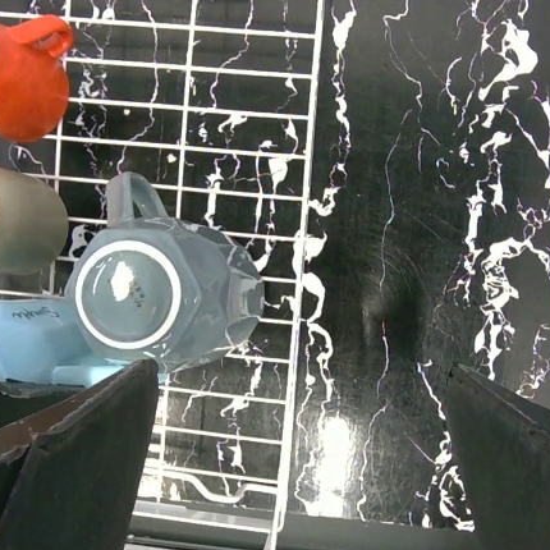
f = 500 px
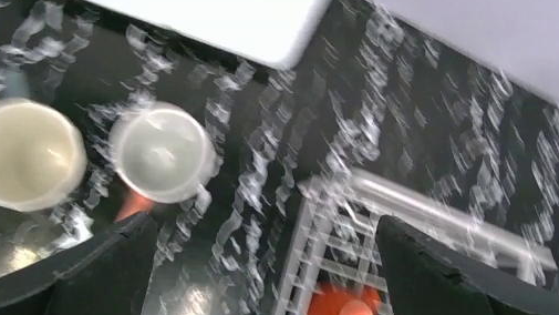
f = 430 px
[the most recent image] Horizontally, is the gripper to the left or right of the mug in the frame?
Right
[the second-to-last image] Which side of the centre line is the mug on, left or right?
Left
